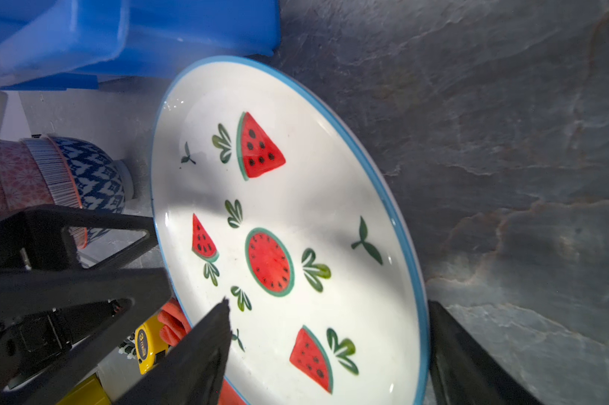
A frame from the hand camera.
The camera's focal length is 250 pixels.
Were the photo reflected across its vertical midline, where would the blue bin seen at (65, 22) end up, left or right? Answer: Right.
Sorting detections by x descending, would the blue bin seen at (65, 22) come after or before an object sitting exactly at the image centre? Answer: After.
